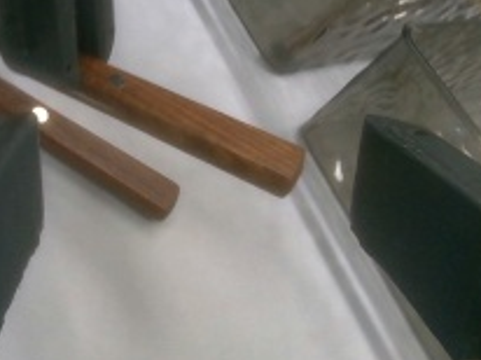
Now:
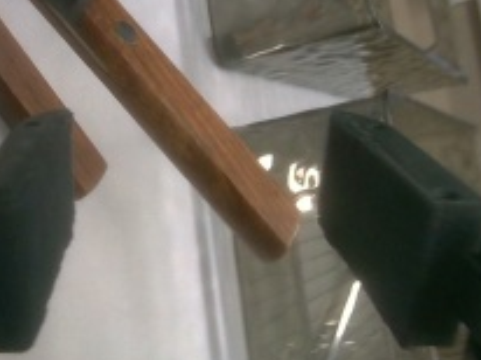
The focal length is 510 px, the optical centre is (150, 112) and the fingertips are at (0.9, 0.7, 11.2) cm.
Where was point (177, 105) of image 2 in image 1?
[166, 111]
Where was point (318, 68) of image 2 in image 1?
[380, 33]
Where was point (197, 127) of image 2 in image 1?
[186, 120]
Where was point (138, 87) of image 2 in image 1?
[134, 111]
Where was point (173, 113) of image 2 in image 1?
[163, 117]
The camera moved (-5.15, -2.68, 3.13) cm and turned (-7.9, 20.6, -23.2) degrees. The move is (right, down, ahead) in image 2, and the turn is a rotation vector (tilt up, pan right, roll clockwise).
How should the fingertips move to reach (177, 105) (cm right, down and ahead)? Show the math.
Match in image 1: (166, 111)
Lens distortion: small
With the camera's turn undone = (166, 111) rotated by (7.9, -20.6, 23.2) degrees = (-5, 8)
Parallax in x = -5 − 177 = -182 px
Pixels from centre = -5 − 150 = -155 px
Depth = (focal length × move right − pixels from centre × move ahead) ÷ parallax = (510 × (-5.15) − (-155) × 3.13) ÷ (-182) = (-2626.5 − (-485.15)) ÷ (-182) = -2141.35 ÷ (-182) = 11.8 cm
Right of the camera = (x − centre x) × depth ÷ focal length = (177 − 150) × 11.8 ÷ 510 = 0.6 cm
Down from the camera = (y − centre y) × depth ÷ focal length = (105 − 112) × 11.8 ÷ 510 = -0.2 cm
From the fingertips = (right, down, depth) − fingertips = (0.6, -0.2, 11.8) − (0.9, 0.7, 11.2) = (-0.3, -0.9, 0.6) cm
If I closed now, would that point be between the fingertips? maybe
